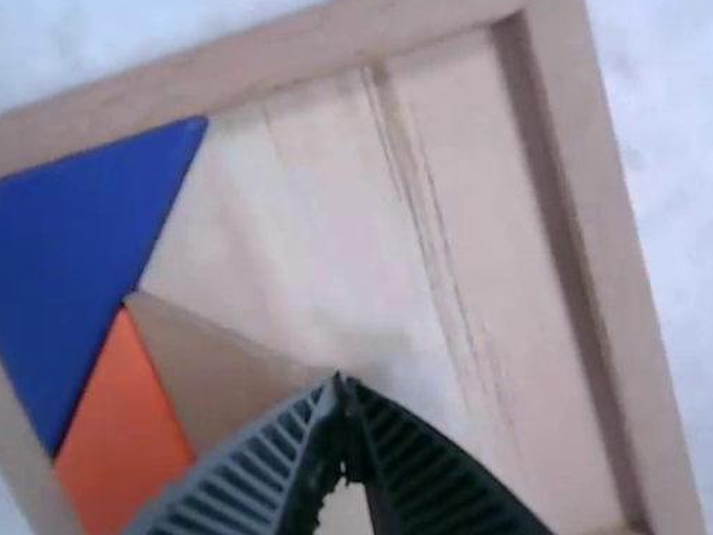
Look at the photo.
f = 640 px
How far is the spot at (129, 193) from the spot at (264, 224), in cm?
2.3 centimeters
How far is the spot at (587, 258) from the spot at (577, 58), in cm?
3.4 centimeters
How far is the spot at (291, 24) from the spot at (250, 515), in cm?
7.7 centimeters
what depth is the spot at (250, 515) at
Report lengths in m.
0.091 meters
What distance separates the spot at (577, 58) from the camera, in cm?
10.7 centimeters
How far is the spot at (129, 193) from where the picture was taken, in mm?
111 millimeters
